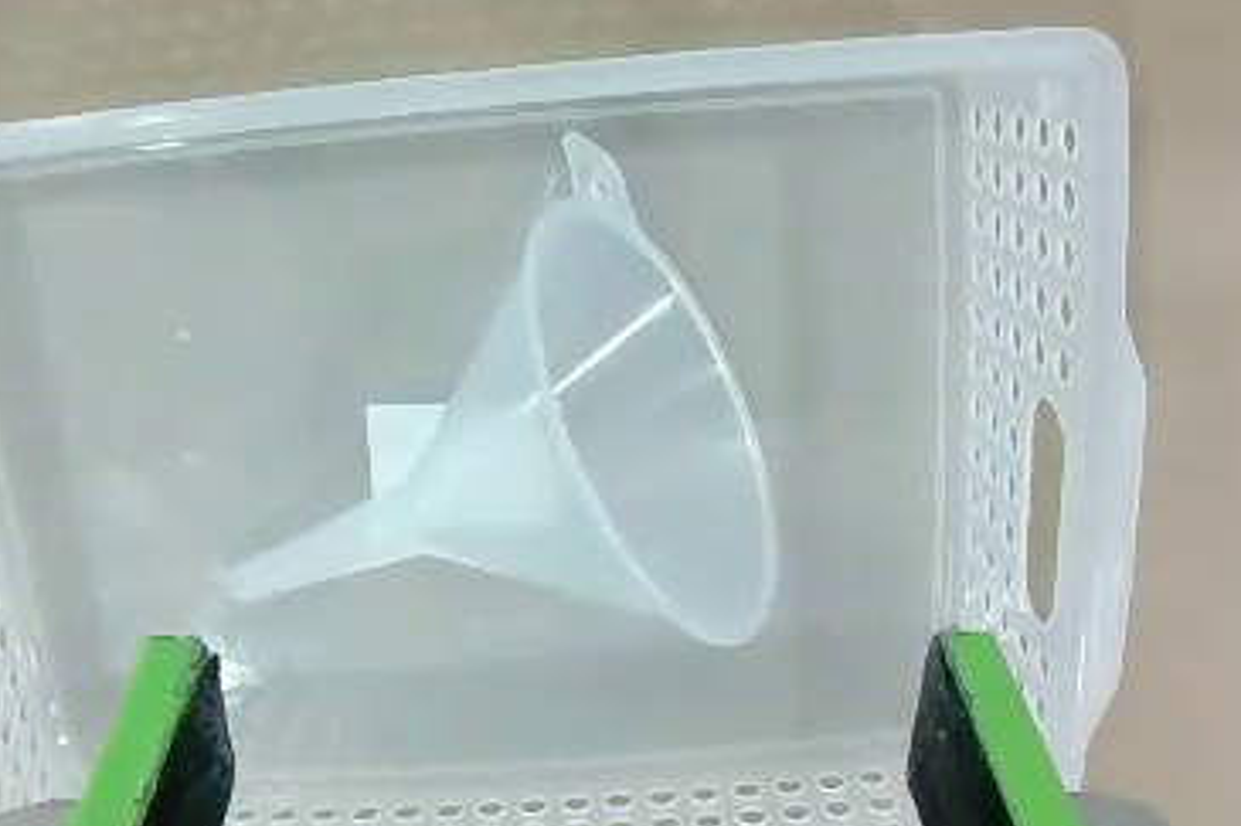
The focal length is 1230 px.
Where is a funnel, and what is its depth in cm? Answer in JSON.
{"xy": [589, 463], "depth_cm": 32.0}
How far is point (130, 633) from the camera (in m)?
0.336
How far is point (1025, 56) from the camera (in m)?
0.219
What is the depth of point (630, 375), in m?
0.313
